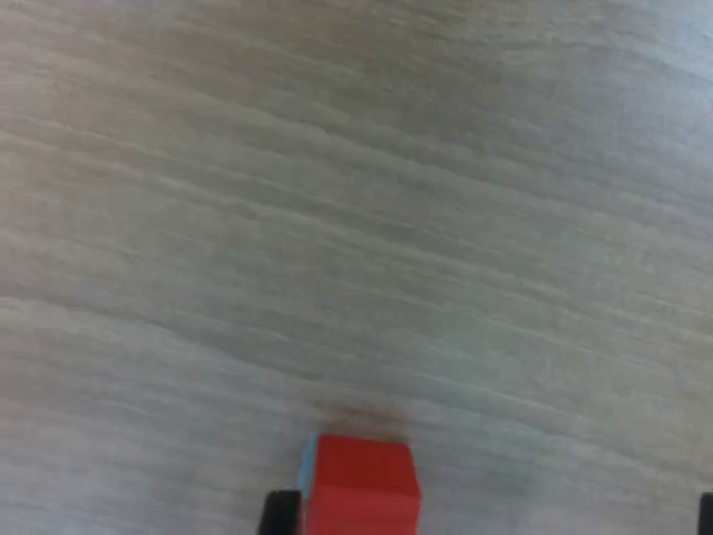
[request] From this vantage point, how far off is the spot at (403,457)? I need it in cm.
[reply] about 17.7cm
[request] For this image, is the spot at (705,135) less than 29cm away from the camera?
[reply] yes
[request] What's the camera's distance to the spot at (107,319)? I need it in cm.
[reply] about 17.4cm
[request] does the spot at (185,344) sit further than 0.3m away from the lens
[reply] no
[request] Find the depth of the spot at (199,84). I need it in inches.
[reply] about 6.3in
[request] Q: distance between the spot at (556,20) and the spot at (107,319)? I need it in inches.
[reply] about 5.2in
